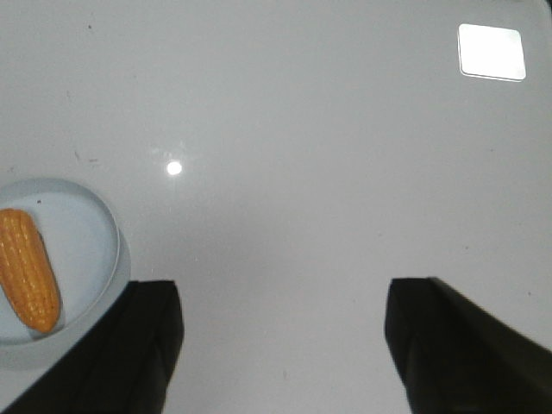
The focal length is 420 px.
Not the pixel distance, the real one: how far is the spot at column 339, row 285 from the corn near column 30, row 268? (in cm) Format: JSON
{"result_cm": 31.0}
If you measured from the camera, would the spot at column 381, row 364 or the spot at column 387, row 81 be closer? Format: JSON
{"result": "spot at column 381, row 364"}
Give a pixel on the plate, and its distance along the optical axis in cm. Format: JSON
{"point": [96, 228], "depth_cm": 46.9}
